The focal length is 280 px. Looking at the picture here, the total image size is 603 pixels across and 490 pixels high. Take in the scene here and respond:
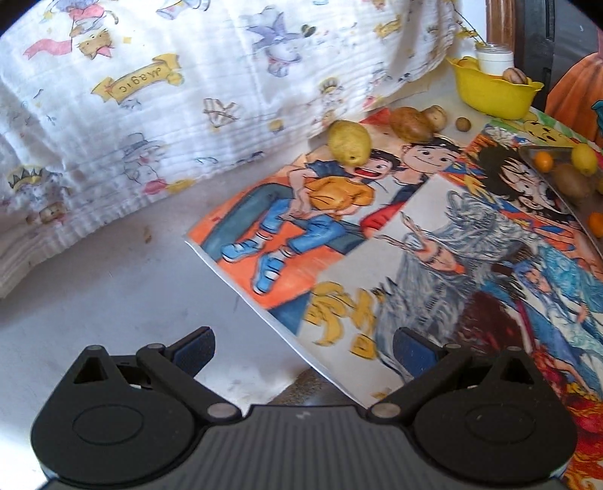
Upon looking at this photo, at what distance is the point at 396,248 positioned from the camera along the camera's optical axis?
24.1 cm

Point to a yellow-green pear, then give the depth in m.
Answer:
[349, 142], 0.303 m

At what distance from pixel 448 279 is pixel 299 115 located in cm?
21.9

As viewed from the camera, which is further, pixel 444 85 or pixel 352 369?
pixel 444 85

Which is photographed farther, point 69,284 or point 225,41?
point 69,284

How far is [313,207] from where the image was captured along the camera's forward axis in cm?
28.8

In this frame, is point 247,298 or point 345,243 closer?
point 247,298

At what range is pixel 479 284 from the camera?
20.0 centimetres

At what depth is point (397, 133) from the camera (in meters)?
0.363

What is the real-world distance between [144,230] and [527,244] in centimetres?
39.9

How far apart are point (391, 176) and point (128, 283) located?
0.335 metres

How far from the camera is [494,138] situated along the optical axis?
367mm

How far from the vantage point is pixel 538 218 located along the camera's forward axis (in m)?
0.243

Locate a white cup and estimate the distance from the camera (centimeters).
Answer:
(495,58), 32.7 centimeters

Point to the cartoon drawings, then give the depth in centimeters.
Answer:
[377,234], 25.7 centimeters

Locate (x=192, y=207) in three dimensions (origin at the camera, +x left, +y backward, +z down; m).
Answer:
(0.123, -0.286, -0.058)

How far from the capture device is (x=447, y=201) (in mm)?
265

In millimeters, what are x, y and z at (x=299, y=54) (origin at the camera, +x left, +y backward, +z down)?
(5, -218, -201)

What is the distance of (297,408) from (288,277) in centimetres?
17.0

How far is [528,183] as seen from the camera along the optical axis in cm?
28.4
